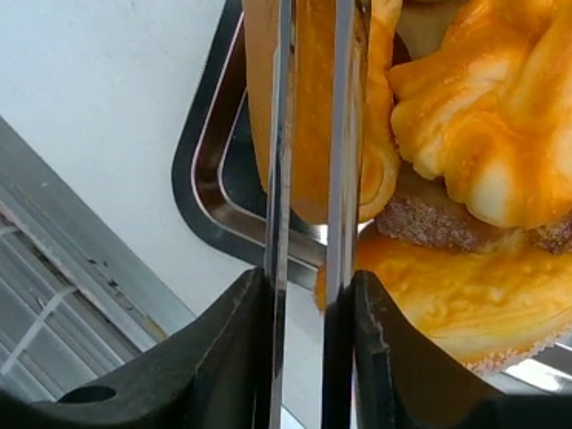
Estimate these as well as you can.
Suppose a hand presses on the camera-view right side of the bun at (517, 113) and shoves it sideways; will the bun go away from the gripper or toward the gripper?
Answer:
toward the gripper
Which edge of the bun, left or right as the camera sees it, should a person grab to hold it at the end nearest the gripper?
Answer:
left
